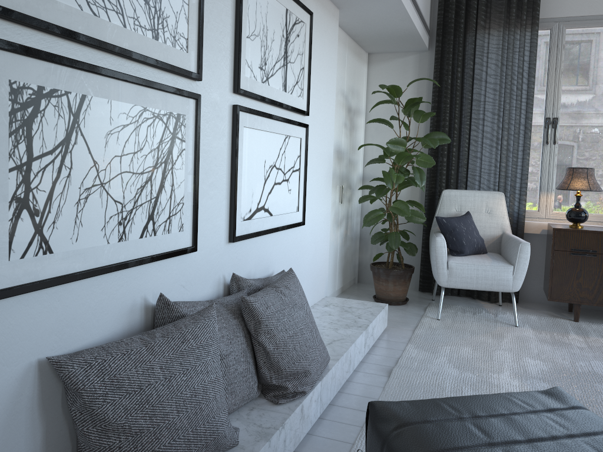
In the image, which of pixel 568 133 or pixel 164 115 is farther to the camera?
pixel 568 133

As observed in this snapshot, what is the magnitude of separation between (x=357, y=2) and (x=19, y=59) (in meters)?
2.27

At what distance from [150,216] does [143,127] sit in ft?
0.84

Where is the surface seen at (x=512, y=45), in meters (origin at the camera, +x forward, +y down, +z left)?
(3.73, -1.14, -1.50)

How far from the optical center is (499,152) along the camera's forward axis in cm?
380

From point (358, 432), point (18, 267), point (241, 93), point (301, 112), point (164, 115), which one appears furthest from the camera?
point (301, 112)

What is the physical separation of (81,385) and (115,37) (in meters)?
0.85

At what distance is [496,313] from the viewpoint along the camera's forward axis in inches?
139

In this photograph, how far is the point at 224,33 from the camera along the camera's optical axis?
1.87 metres

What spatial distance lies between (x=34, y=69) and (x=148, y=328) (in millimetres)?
804

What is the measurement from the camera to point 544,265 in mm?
3867

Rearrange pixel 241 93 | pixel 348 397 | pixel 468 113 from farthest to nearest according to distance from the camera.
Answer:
pixel 468 113
pixel 348 397
pixel 241 93

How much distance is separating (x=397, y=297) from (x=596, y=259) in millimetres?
1279

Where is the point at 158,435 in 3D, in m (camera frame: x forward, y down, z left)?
(1.25, 0.55, 0.34)

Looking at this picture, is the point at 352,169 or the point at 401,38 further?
the point at 352,169

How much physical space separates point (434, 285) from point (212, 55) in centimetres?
262

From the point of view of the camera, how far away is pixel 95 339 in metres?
1.35

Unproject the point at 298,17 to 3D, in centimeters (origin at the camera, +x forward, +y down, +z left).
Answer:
(248, -89, 1)

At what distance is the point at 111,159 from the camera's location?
1.34 meters

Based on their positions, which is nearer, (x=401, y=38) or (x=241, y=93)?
(x=241, y=93)

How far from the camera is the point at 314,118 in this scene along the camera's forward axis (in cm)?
283

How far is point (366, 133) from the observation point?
429 cm

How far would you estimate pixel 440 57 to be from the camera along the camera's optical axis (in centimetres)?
394
